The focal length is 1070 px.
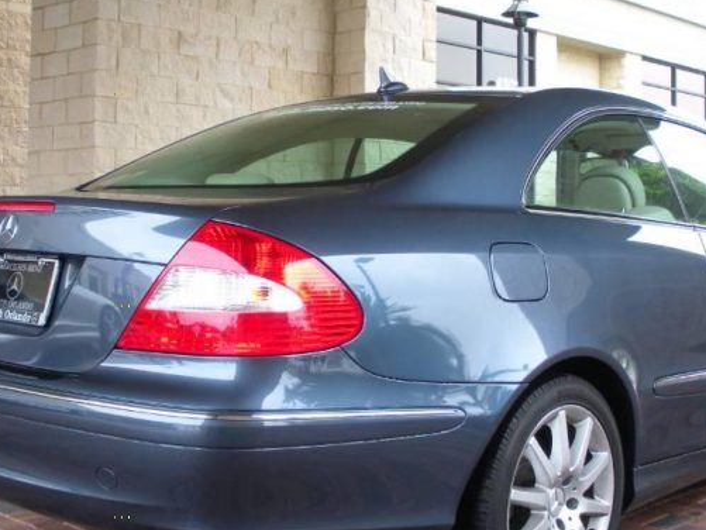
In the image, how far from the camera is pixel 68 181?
9868 millimetres

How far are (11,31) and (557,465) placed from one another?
11.7 meters

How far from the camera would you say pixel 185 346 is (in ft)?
7.87

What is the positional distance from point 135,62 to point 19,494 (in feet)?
25.3

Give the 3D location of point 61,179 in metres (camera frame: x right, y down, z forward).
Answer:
(-2.69, -0.79, 9.96)

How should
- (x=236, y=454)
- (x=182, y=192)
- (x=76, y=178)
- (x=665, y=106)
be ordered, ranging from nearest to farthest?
1. (x=236, y=454)
2. (x=182, y=192)
3. (x=665, y=106)
4. (x=76, y=178)

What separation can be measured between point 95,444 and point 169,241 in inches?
19.1

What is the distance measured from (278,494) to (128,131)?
311 inches

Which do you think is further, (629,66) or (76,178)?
(629,66)

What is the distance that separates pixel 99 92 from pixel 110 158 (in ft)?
1.96

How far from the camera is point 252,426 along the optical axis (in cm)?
232

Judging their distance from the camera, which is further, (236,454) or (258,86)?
(258,86)

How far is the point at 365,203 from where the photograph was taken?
2.64m

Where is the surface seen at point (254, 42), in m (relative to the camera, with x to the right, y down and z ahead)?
(-1.00, -2.26, 10.87)

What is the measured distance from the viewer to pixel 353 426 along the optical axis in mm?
2428

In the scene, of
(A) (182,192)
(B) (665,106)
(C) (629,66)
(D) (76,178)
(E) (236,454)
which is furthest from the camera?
(C) (629,66)

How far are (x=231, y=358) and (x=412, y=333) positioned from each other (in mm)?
442

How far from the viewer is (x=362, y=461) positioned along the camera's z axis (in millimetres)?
2457

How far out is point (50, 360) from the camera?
2608 mm

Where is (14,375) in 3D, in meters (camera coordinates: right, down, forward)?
(-0.83, 0.27, 2.69)

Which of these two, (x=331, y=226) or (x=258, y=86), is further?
(x=258, y=86)

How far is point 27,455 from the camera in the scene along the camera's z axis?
2.60 m

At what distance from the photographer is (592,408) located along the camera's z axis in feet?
9.77
